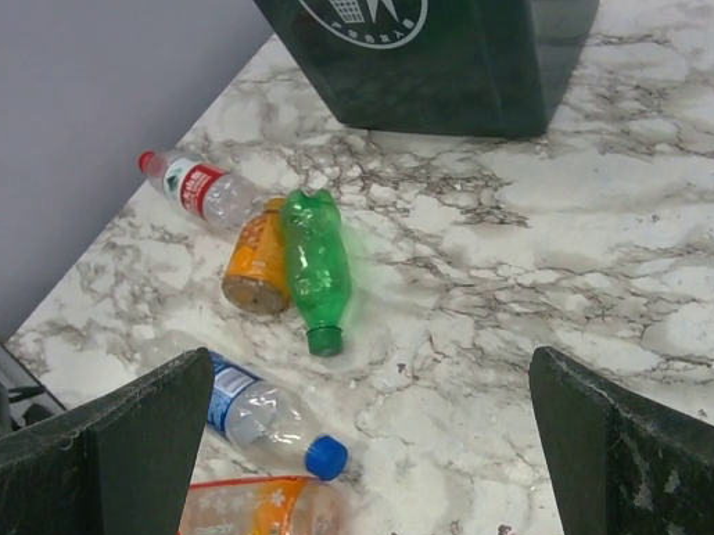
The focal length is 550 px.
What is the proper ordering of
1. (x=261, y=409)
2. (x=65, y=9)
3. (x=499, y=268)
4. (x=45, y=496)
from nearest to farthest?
(x=45, y=496)
(x=261, y=409)
(x=499, y=268)
(x=65, y=9)

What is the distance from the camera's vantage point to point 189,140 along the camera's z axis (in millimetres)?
804

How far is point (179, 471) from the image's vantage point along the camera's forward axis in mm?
128

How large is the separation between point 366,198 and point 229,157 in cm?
24.5

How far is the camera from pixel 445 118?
558 millimetres

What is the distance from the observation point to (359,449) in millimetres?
432

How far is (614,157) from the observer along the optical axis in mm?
484

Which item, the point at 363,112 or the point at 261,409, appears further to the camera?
the point at 363,112

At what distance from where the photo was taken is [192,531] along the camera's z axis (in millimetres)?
385

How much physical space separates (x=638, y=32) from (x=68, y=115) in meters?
0.696

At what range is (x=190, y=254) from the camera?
2.162ft

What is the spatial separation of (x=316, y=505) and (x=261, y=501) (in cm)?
3.7

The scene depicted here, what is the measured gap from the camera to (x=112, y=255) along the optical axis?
0.723 meters

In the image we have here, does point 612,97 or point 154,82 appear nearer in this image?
point 612,97

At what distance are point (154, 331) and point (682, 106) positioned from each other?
1.906 feet

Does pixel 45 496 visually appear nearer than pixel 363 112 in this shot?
Yes

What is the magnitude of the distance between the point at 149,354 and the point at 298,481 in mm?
297

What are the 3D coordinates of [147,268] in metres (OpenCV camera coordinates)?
(-0.256, 0.001, 0.680)

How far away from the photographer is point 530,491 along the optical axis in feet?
1.188

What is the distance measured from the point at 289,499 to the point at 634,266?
314 mm

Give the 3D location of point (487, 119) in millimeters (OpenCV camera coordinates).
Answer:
(128, -145, 533)

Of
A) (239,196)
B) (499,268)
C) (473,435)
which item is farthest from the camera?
(239,196)

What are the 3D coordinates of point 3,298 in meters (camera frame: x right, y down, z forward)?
(-0.469, 0.042, 0.742)
